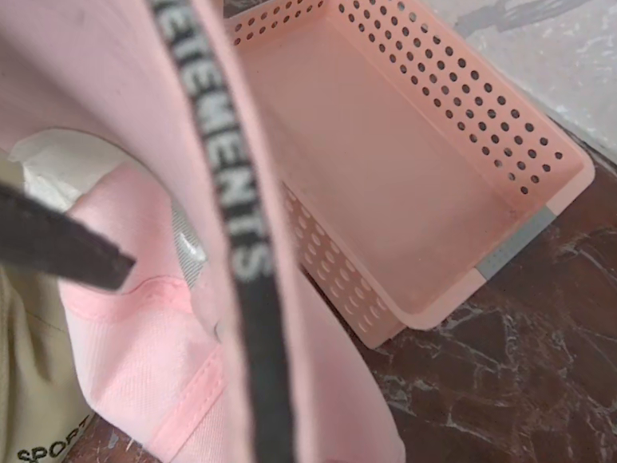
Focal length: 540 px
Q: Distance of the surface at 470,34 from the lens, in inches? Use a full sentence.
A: In this image, the depth of the surface at 470,34 is roughly 23.1 inches.
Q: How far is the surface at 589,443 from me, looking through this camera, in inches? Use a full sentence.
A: The surface at 589,443 lies at roughly 16.2 inches from the camera.
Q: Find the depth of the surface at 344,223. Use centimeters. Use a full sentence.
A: The distance from the camera to the surface at 344,223 is 44.2 centimeters.
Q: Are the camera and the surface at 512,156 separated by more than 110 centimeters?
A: No
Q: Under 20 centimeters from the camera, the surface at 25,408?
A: No
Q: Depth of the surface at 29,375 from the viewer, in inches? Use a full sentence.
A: In camera coordinates, the surface at 29,375 has a depth of 11.1 inches.
